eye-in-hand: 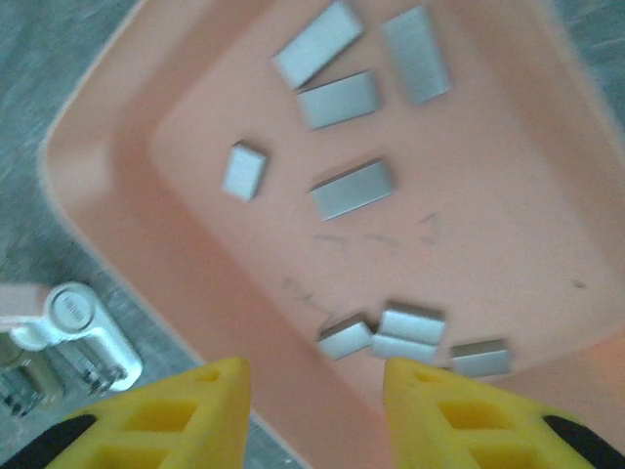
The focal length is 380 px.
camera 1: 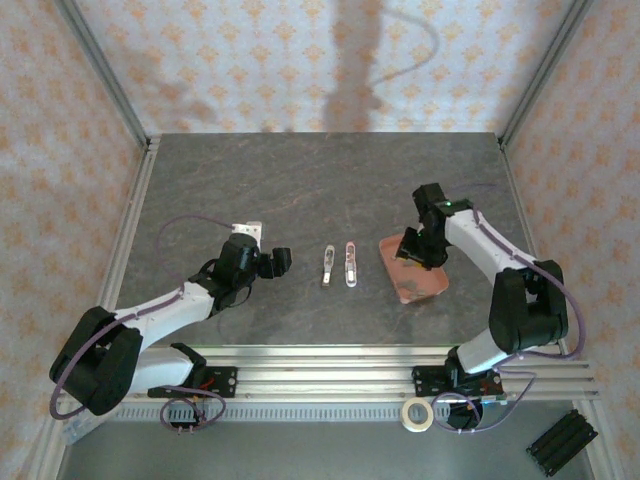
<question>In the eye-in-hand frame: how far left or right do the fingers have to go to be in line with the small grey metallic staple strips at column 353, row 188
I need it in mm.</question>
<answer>right: 13</answer>
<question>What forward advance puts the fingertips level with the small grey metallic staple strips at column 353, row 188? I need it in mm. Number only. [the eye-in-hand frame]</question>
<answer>60</answer>
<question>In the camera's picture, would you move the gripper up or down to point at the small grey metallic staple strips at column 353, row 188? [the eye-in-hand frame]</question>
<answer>up</answer>
